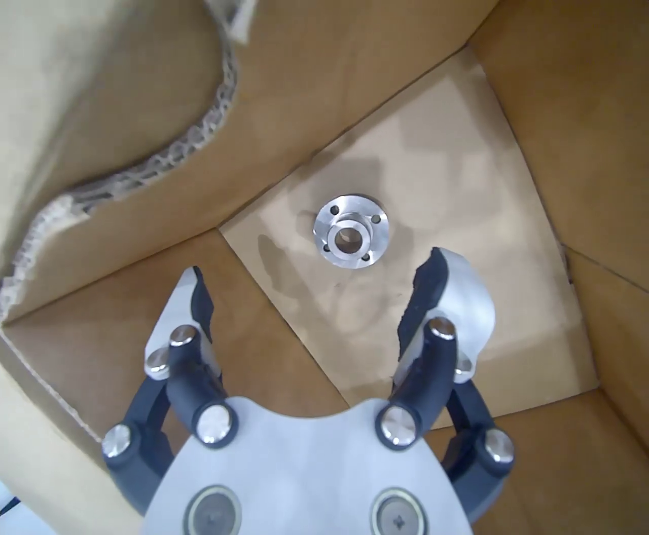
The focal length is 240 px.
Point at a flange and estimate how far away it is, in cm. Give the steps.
Position in the image: (352, 227)
Edge pixels: (313, 231), (388, 231)
Apparent span = 388 − 313 = 75 px
Real span ≈ 5.5 cm
Depth = focal length × real span ÷ apparent span = 240 × 5.5 ÷ 75 = 17.6 cm
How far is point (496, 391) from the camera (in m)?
0.205
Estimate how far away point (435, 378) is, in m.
0.065
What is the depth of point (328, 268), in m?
0.201
